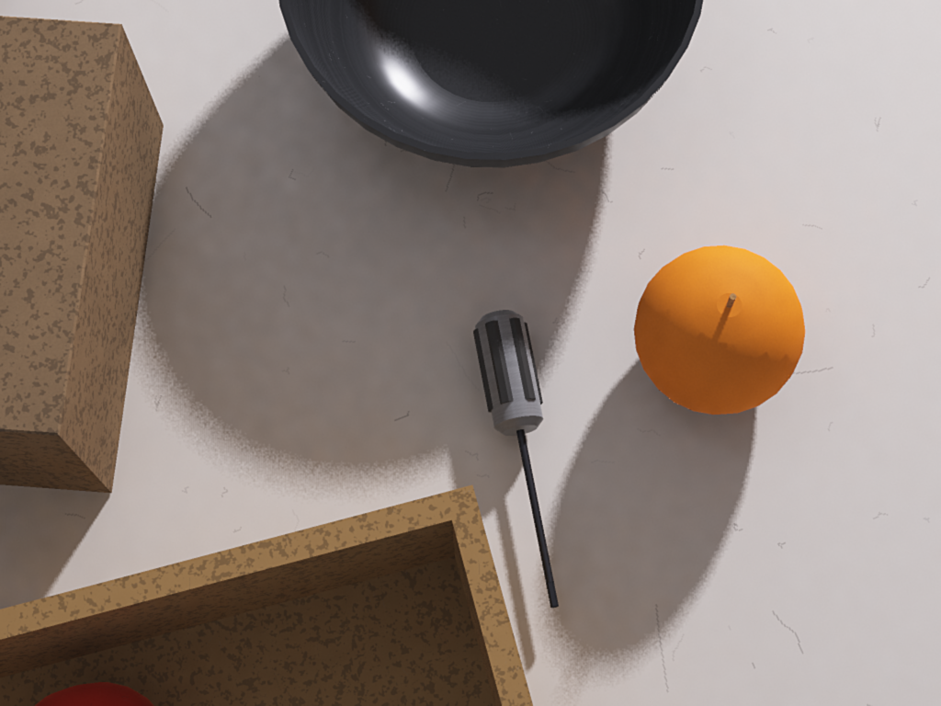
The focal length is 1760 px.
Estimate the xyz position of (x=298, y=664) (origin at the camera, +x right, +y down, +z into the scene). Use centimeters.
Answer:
(-6.8, 12.3, 69.5)

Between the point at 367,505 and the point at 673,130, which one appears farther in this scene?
the point at 673,130

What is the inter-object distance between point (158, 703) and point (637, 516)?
205 millimetres

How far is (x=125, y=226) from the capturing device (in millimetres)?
709

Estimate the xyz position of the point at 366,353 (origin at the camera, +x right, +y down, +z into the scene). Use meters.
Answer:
(-0.044, 0.000, 0.737)

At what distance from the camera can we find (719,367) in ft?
2.218

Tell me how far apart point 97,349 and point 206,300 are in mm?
77

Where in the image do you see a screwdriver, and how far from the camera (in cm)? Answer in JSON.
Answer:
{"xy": [514, 400], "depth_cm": 70.8}

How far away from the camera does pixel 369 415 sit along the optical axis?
72.9cm

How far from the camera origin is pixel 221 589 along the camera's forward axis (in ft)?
2.125

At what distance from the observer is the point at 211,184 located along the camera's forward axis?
2.493ft

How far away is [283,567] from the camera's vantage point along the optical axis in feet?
2.099

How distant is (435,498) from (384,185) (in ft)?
0.571

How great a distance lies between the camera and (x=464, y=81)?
76.9 centimetres

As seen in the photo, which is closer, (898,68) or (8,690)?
(8,690)

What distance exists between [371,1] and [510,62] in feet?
0.220

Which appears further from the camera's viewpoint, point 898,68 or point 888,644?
point 898,68

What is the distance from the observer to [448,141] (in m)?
0.746
